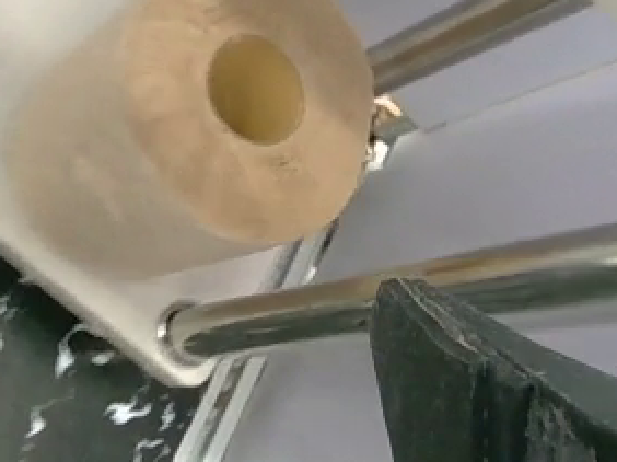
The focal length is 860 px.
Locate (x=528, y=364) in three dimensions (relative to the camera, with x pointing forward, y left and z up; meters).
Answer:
(0.107, -0.025, -0.015)

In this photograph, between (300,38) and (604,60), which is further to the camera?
(604,60)

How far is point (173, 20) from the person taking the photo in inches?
11.28

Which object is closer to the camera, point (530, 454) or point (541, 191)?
point (530, 454)

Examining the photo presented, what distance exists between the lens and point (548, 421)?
0.303 feet

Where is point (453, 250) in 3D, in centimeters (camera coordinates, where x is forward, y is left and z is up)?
(48.3, -7.6, -1.0)

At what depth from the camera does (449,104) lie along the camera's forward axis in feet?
1.882

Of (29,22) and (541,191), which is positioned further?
(541,191)

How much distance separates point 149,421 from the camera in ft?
1.446

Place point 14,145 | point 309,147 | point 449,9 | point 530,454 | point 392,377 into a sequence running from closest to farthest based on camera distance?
1. point 530,454
2. point 392,377
3. point 309,147
4. point 14,145
5. point 449,9

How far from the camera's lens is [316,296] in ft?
1.028

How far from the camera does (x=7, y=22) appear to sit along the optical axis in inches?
14.14

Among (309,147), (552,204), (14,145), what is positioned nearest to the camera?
(309,147)

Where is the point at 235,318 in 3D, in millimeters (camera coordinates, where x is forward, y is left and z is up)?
(350, 30, -35)

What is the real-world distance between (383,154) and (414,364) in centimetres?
47.4

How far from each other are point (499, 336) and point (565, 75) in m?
0.440

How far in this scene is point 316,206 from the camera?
12.22 inches

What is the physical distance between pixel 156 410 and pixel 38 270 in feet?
0.409

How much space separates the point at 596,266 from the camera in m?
0.229

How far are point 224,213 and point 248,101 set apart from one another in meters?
0.043

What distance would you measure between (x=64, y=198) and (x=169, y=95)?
2.77 inches

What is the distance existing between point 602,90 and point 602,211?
0.099 m

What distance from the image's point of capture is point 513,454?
0.330 ft
